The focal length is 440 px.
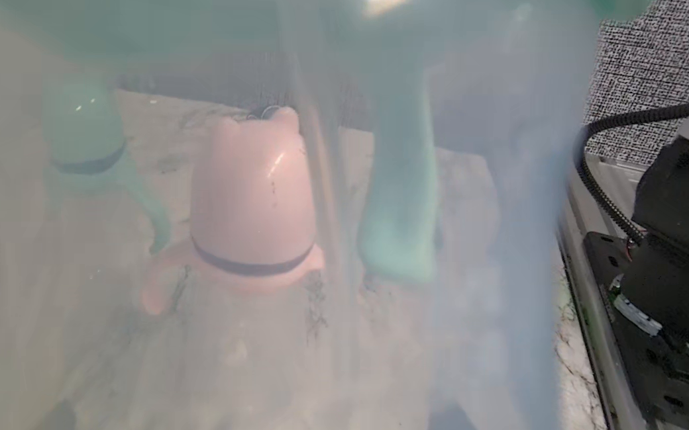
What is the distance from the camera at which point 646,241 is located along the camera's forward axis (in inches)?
15.79

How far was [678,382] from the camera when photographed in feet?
1.28

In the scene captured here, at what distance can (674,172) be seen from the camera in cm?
35.4

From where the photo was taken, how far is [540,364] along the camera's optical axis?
363 mm

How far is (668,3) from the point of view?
1.991ft

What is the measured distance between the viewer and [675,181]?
35.5 cm

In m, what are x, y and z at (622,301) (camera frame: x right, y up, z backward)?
(0.216, -0.061, -0.428)

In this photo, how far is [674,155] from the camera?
349 millimetres

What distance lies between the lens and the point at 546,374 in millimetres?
364

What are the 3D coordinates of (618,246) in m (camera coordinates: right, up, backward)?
(0.249, -0.023, -0.494)

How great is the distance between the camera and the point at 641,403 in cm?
37.6

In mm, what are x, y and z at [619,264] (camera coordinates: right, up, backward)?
(239, -37, -476)
